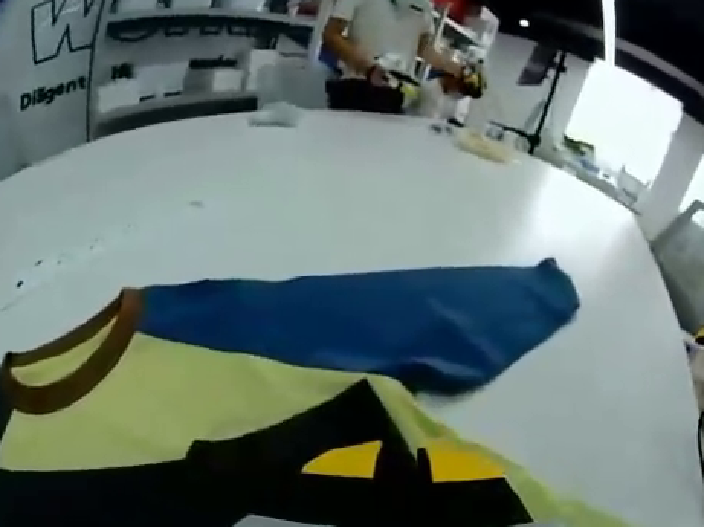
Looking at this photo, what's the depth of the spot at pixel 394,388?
16.1 centimetres
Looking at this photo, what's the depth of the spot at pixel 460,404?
17.7 centimetres
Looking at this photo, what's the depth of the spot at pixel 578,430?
16.1 centimetres
